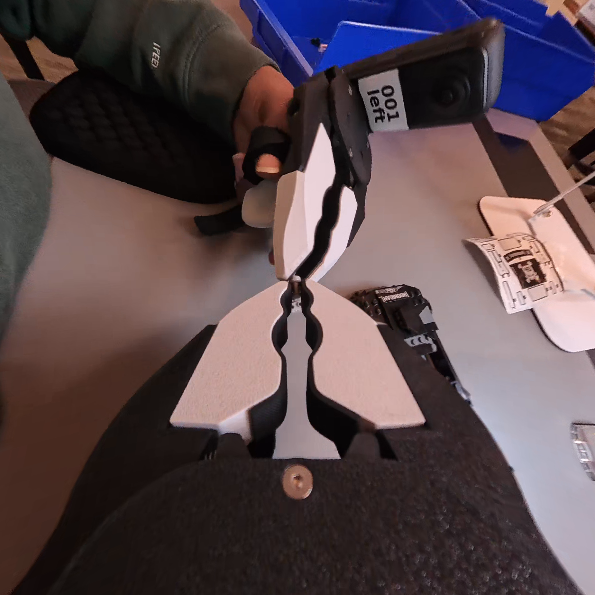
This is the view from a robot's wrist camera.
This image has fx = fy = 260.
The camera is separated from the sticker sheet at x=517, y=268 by 31 cm.
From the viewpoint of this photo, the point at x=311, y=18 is 41 cm away.
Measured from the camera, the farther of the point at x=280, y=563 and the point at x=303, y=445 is the point at x=303, y=445.
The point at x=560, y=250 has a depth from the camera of 35 cm.
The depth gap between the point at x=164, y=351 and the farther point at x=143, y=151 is 4 cm.
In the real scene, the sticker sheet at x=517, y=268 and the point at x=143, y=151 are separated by 42 cm, point to point.
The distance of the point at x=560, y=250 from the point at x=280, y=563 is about 48 cm.
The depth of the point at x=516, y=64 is 44 cm.
